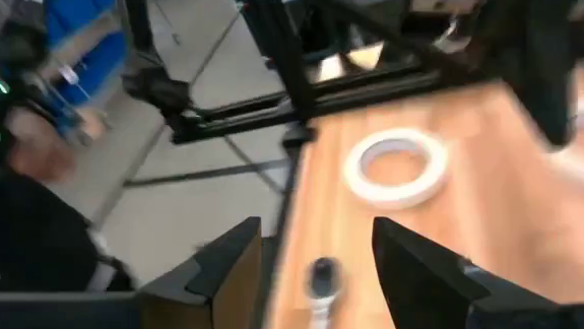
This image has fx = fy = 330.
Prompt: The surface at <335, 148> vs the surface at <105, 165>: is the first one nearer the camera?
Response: Yep.

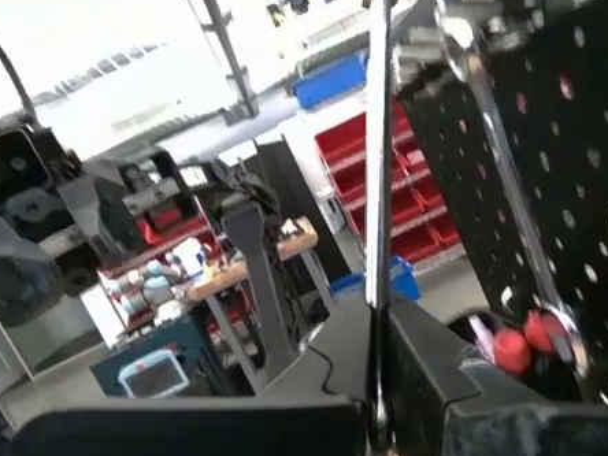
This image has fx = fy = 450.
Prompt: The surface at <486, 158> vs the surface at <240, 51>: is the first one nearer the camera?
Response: Yep.

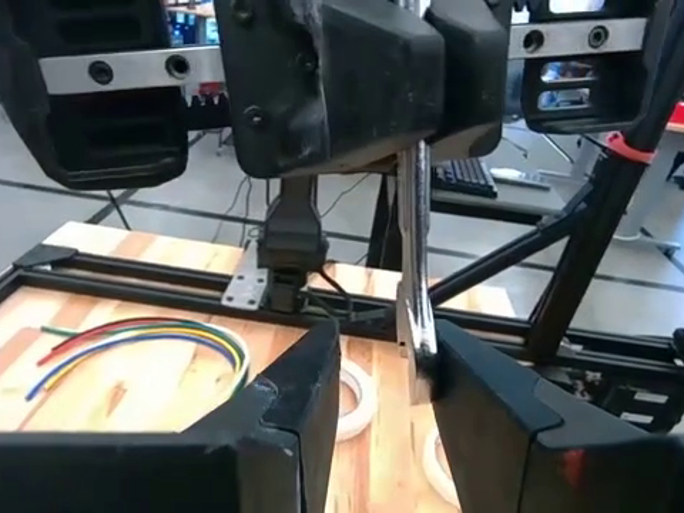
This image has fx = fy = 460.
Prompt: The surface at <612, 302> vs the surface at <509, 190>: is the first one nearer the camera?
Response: Nope.

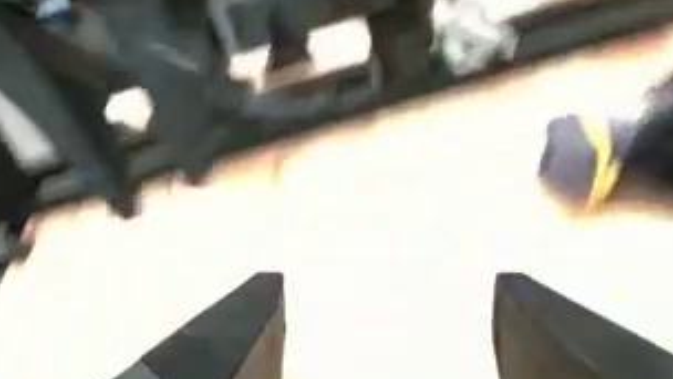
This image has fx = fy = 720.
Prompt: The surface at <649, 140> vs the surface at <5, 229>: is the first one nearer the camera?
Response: Yep.

